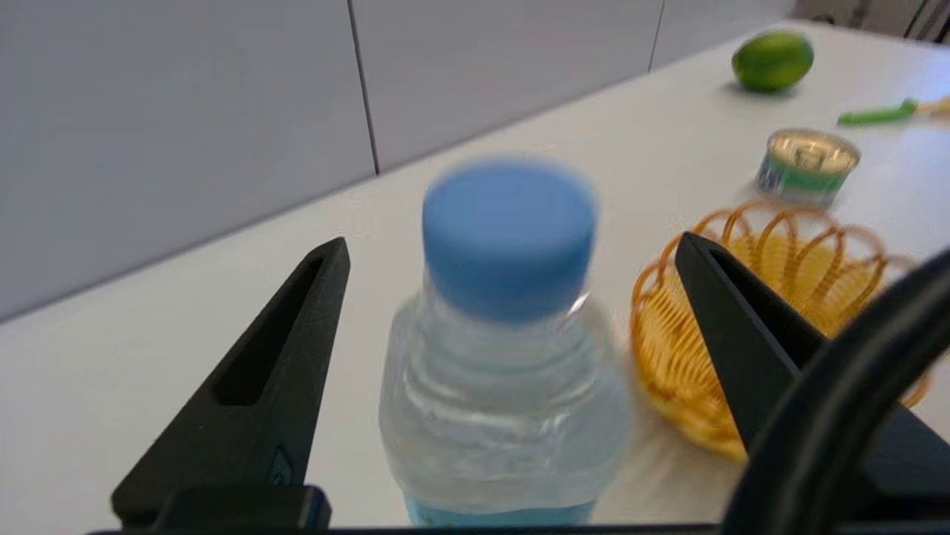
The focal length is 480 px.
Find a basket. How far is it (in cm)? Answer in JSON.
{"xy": [819, 258], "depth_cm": 29.1}
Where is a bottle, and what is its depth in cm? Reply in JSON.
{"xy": [506, 396], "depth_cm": 24.9}
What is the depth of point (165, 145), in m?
0.32
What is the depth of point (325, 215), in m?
0.40
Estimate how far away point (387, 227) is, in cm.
38.2
